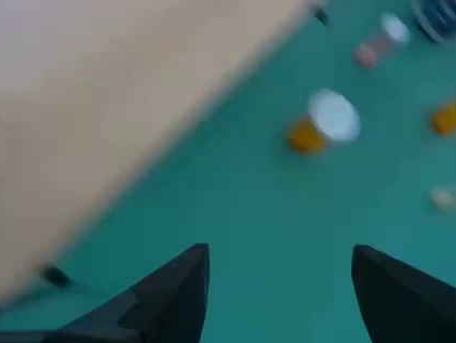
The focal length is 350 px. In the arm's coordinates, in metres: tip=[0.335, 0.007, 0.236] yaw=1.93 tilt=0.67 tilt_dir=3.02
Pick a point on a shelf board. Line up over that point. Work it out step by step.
Shelf board: pixel (64, 108)
Where the gripper would land: (177, 272)
Gap right in the picture ≈ -0.107 m
Gap up in the picture ≈ 0.141 m
Picture right, in the arm's axes = (cos(yaw), sin(yaw)) = (cos(1.93), sin(1.93)) = (-0.352, 0.936)
Picture up, in the arm's axes = (-sin(yaw), cos(yaw)) = (-0.936, -0.352)
Move = gap right × picture right + gap up × picture up = -0.107 × (-0.352, 0.936) + 0.141 × (-0.936, -0.352) = (-0.094, -0.150) m
Goal = tip + move = (0.335, 0.007) + (-0.094, -0.150) = (0.241, -0.143) m
Length of the move = √((-0.094)² + (-0.150)²) = 0.177 m
Already lined up (within 0.02 m)? 0.177 ≥ 0.02, so no
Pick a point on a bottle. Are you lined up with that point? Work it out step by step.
Bottle: pixel (326, 120)
Where the gripper would land: (177, 272)
Gap right in the picture ≈ 0.117 m
Gap up in the picture ≈ 0.135 m
Picture right, in the arm's axes = (cos(yaw), sin(yaw)) = (cos(1.93), sin(1.93)) = (-0.352, 0.936)
Picture up, in the arm's axes = (-sin(yaw), cos(yaw)) = (-0.936, -0.352)
Move = gap right × picture right + gap up × picture up = 0.117 × (-0.352, 0.936) + 0.135 × (-0.936, -0.352) = (-0.168, 0.062) m
Goal = tip + move = (0.335, 0.007) + (-0.168, 0.062) = (0.167, 0.069) m
Length of the move = √((-0.168)² + 0.062²) = 0.179 m
Lined up (within 0.02 m)? 0.179 ≥ 0.02, so no
